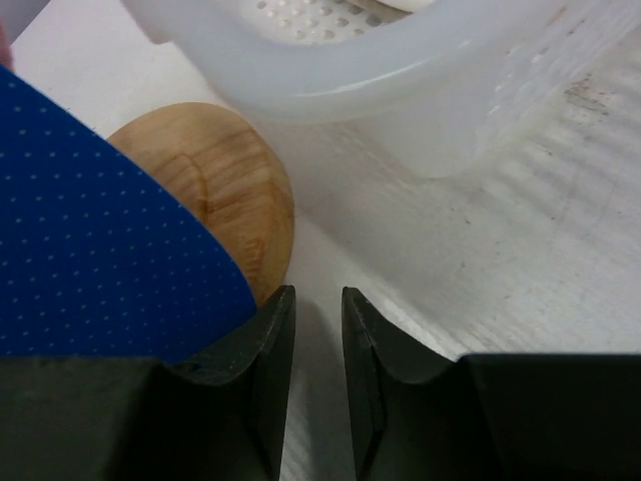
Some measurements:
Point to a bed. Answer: not in view
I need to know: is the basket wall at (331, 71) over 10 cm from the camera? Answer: nope
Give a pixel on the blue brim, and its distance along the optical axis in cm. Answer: (89, 229), 8.6 cm
